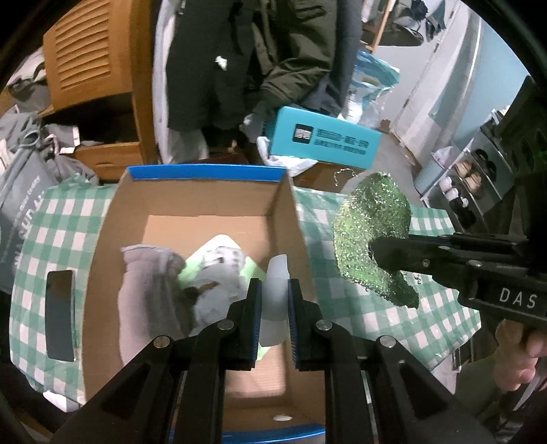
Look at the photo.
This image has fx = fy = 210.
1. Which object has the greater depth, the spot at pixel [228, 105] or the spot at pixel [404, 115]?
The farther one is the spot at pixel [404, 115].
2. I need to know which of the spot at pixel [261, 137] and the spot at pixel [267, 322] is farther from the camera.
The spot at pixel [261, 137], it's more distant.
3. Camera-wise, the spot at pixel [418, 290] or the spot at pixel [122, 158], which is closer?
I'd say the spot at pixel [418, 290].
